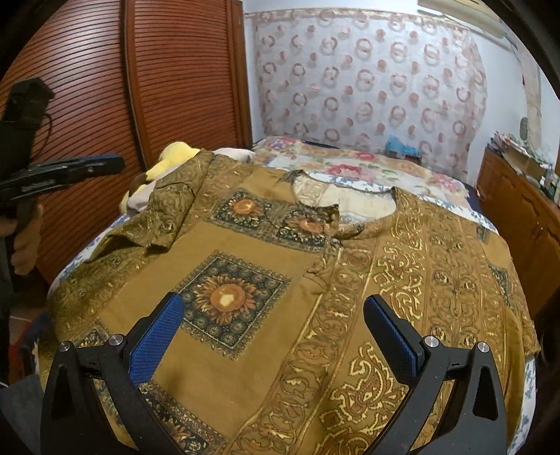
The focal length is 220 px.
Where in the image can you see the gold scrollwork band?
(350, 280)

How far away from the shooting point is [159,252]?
0.234 m

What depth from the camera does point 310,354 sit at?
0.457ft

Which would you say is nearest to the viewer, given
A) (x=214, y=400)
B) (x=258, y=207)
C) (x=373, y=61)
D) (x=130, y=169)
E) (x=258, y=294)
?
(x=214, y=400)

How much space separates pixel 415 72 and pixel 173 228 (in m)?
2.096

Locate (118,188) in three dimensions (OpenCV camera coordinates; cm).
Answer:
(-66.0, -18.3, 71.9)

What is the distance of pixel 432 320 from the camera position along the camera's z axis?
0.143m

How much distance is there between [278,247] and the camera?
0.233m

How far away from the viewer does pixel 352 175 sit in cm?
102.5

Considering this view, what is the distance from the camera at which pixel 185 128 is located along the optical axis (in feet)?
2.981

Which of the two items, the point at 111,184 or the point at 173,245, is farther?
the point at 111,184

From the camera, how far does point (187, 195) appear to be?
29.8 cm

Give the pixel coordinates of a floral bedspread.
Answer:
(350, 168)

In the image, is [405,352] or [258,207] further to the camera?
[258,207]

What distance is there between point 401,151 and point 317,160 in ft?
3.115

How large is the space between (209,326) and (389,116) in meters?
2.068

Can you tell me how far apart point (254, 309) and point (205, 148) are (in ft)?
3.622

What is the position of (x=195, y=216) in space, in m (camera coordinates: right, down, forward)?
(-0.111, -0.021, 0.285)

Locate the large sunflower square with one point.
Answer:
(228, 298)

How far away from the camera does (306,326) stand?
15.7 centimetres
